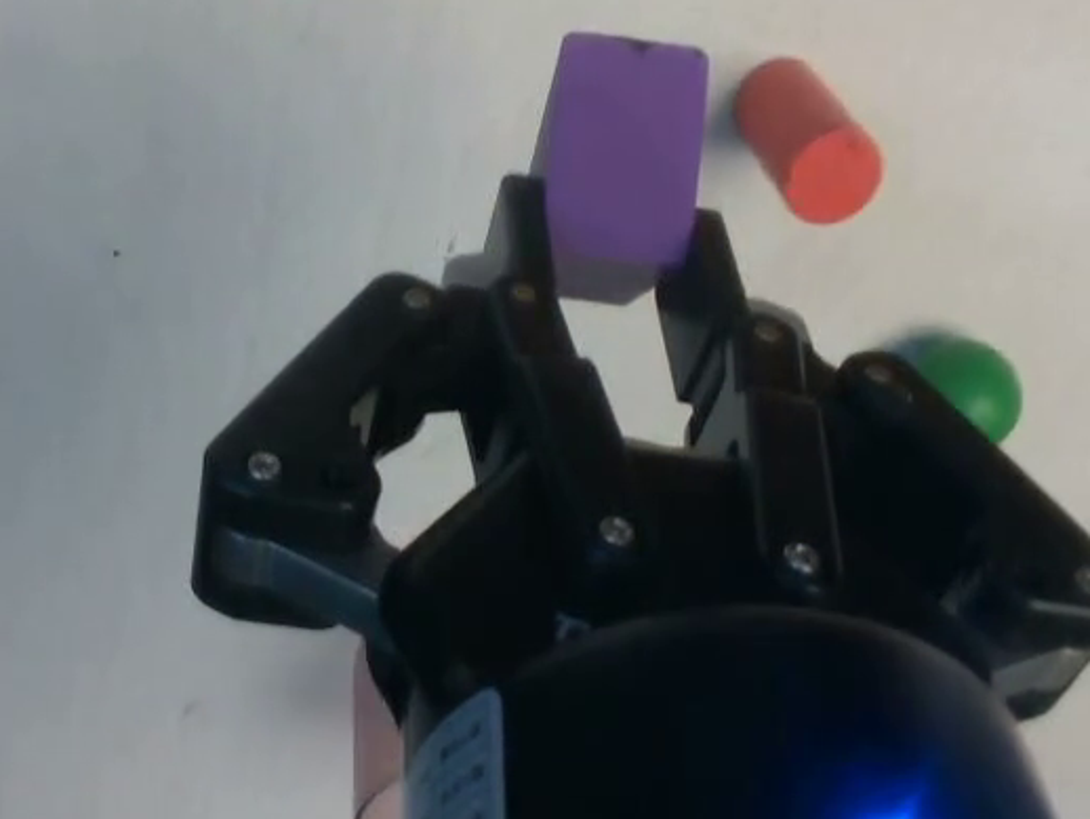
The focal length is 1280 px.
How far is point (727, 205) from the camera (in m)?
0.434
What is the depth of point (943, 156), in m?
0.428
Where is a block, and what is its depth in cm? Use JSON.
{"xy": [623, 118], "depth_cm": 20.9}
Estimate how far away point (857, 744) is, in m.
0.108
